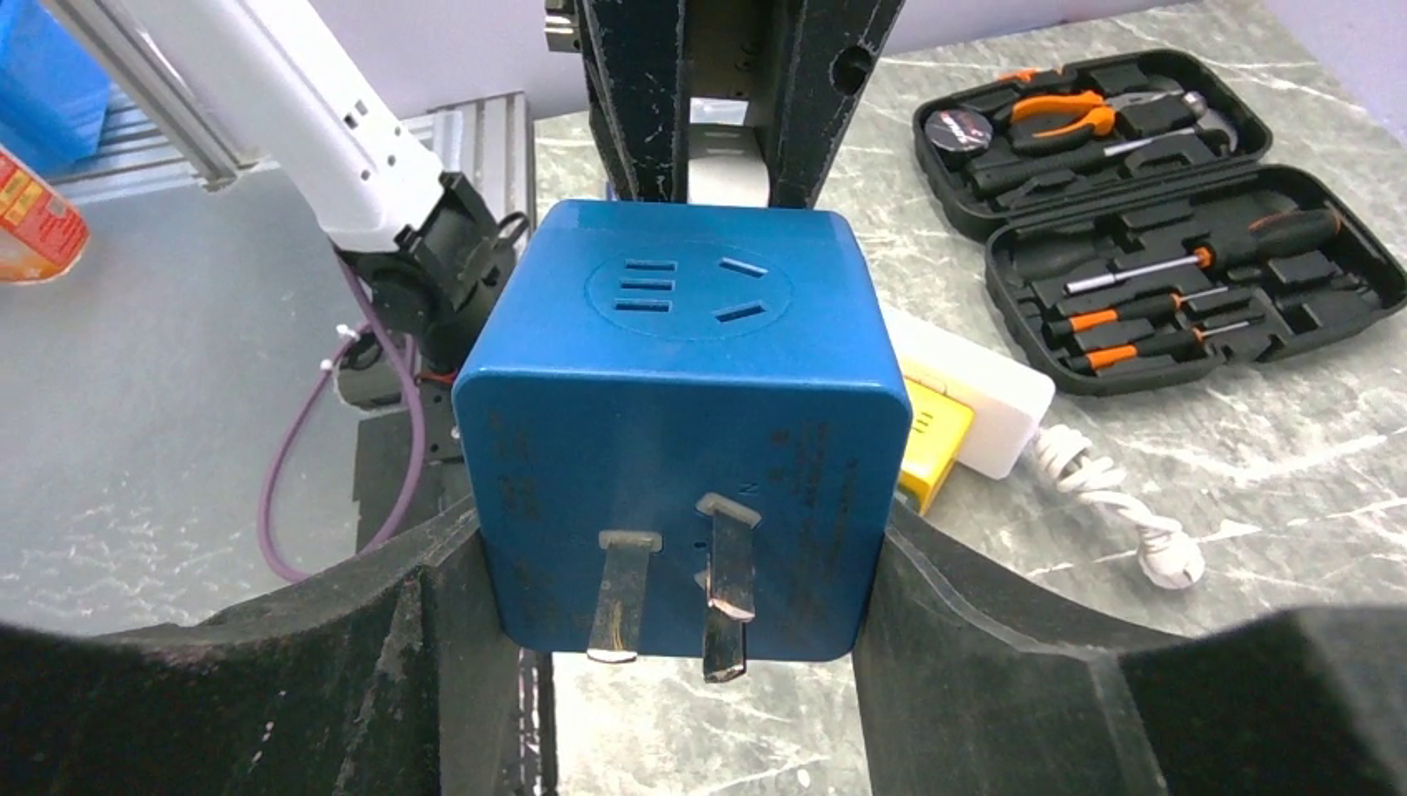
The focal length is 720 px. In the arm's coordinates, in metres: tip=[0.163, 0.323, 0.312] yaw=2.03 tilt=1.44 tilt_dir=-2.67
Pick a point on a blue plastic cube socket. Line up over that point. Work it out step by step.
Blue plastic cube socket: at (681, 372)
Spot straight below the gripper: (688, 485)
Error right in the picture ~ 0.007 m
Error up in the picture ~ -0.013 m (measured in the arm's xy plane; from this camera angle, the point appears above the landing spot)
Picture right, in the arm's axes = (cos(yaw), sin(yaw)) = (cos(2.03), sin(2.03)) = (-0.443, 0.896)
Picture up, in the arm's axes = (-sin(yaw), cos(yaw)) = (-0.896, -0.443)
Move = error right * picture right + error up * picture up = 0.007 * (-0.443, 0.896) + (-0.013) * (-0.896, -0.443) = (0.009, 0.012) m
New position = tip + move = (0.163, 0.323) + (0.009, 0.012) = (0.172, 0.335) m
Length of the move = sqrt(0.009**2 + 0.012**2) = 0.015 m
Lined up already (within 0.02 m)? 0.015 < 0.02, so yes
